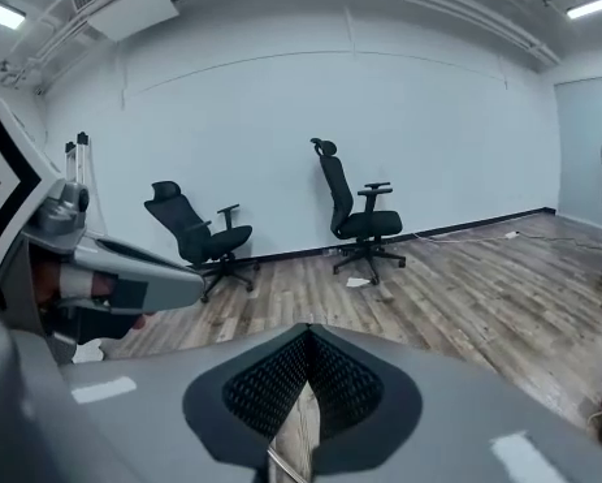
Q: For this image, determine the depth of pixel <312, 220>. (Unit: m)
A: 2.07
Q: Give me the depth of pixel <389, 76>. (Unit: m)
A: 1.57
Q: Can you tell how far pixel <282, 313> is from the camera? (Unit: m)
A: 1.34
